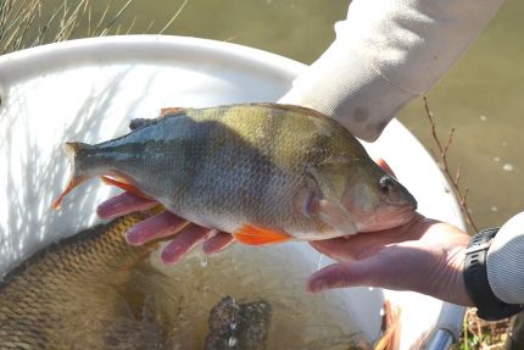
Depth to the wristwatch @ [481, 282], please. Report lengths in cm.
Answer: approximately 96.4cm
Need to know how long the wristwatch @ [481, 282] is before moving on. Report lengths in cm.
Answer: approximately 6.9cm
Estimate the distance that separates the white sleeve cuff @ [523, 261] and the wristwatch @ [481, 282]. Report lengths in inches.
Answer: approximately 1.8in
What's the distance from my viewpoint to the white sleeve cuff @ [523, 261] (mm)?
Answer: approximately 934mm
